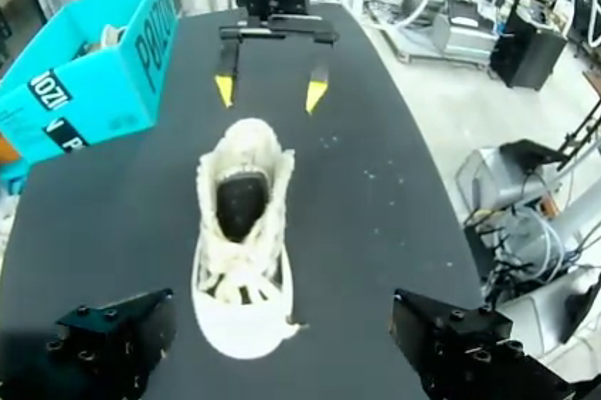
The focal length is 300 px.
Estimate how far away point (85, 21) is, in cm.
55.2
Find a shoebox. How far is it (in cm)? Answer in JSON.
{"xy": [72, 91], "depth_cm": 33.1}
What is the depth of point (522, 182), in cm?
83.9
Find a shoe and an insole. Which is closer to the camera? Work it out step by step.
Shoe: pixel (240, 268), depth: about 23.8 cm
Insole: pixel (243, 196), depth: about 27.5 cm
Compare the depths: 23.8 < 27.5
Closer: shoe
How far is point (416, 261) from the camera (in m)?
0.31
